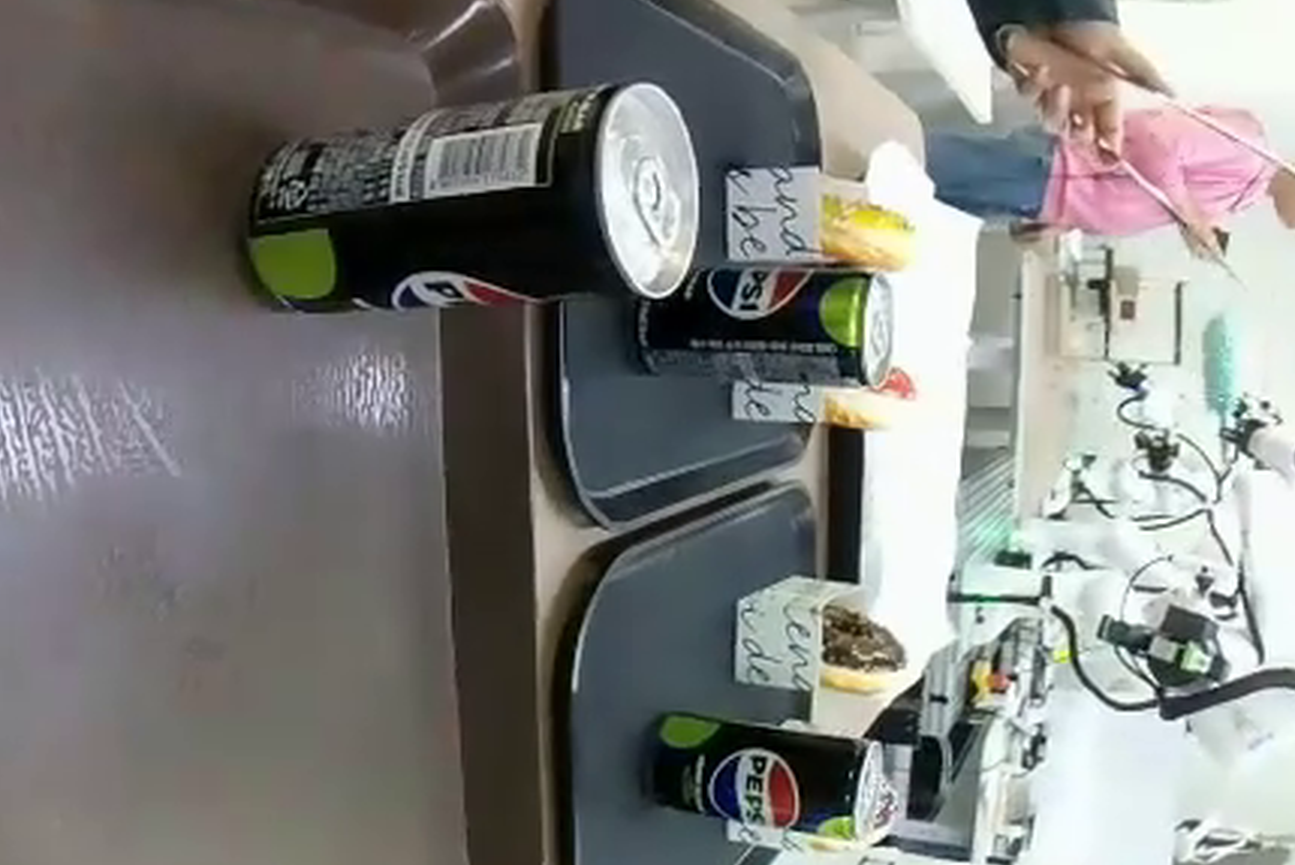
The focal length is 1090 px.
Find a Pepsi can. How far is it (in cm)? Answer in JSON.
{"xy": [787, 782], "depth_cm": 52.3}
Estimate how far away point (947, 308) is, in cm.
94.7
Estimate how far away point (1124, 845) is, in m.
2.38
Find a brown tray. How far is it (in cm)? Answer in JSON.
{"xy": [103, 685], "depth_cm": 25.5}
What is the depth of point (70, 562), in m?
0.24
